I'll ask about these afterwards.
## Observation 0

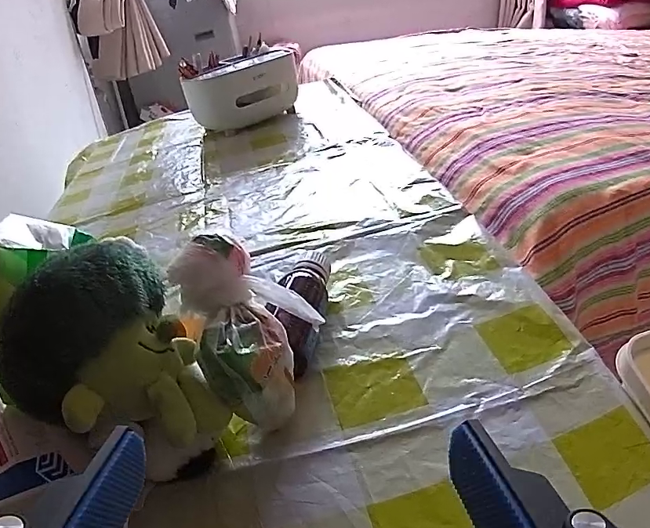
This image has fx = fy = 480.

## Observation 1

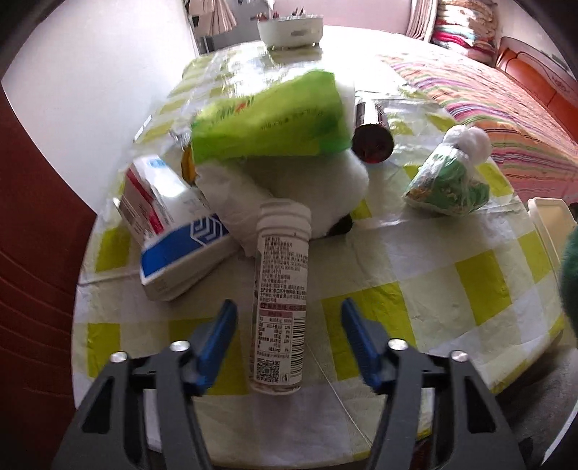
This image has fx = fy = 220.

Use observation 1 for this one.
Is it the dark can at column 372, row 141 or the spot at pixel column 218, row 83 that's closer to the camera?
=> The dark can at column 372, row 141.
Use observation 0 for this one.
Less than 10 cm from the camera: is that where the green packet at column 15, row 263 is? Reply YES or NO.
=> NO.
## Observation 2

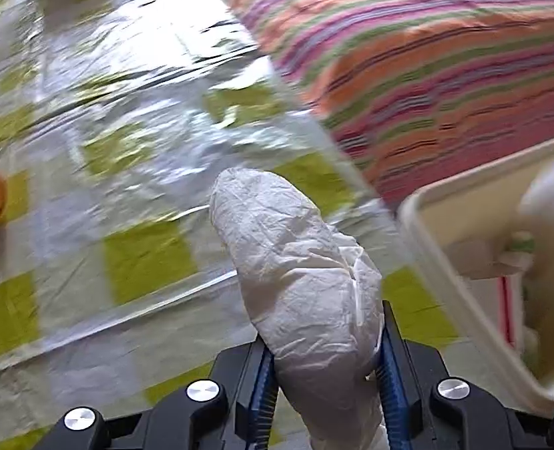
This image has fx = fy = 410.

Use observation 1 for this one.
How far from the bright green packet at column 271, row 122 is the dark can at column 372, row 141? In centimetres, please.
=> 10.6 cm.
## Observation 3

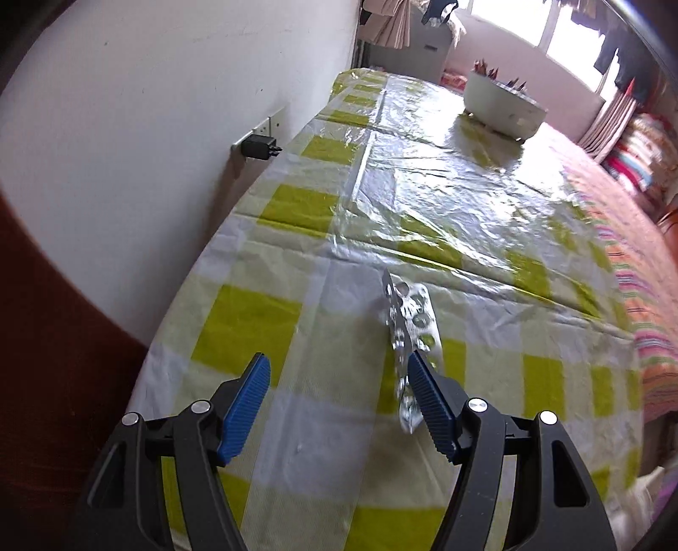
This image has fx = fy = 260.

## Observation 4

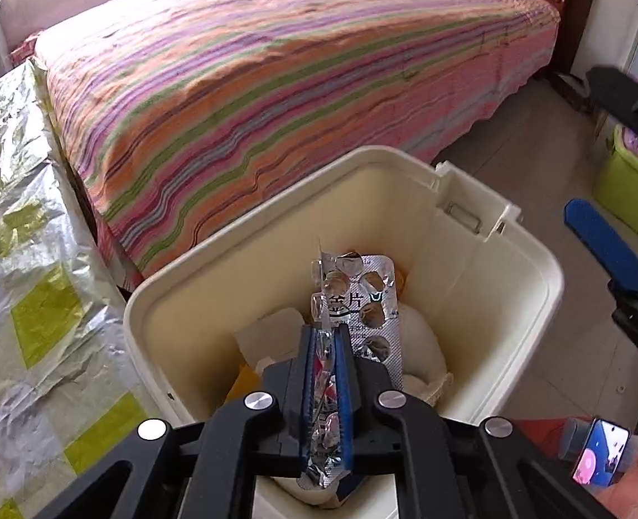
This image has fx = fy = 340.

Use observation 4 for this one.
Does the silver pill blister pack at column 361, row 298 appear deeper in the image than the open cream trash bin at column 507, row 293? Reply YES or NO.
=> NO.
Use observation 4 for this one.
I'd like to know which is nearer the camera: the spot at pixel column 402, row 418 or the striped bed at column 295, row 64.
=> The spot at pixel column 402, row 418.
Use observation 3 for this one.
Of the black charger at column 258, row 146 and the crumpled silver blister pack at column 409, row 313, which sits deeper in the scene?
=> The black charger.
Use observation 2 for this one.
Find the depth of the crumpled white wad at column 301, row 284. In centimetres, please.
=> 10.4 cm.
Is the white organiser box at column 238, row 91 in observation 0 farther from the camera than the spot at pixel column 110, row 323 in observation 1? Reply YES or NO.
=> YES.
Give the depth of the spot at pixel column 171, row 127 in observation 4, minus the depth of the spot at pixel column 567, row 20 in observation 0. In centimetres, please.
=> -204.0 cm.
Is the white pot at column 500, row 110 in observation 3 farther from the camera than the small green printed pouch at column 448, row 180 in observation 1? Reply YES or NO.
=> YES.
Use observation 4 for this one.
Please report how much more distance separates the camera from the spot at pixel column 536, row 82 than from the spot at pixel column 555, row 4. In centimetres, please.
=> 40.3 cm.
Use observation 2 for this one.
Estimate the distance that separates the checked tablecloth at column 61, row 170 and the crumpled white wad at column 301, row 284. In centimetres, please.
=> 28.0 cm.
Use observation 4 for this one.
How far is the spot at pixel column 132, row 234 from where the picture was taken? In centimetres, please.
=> 28.6 cm.
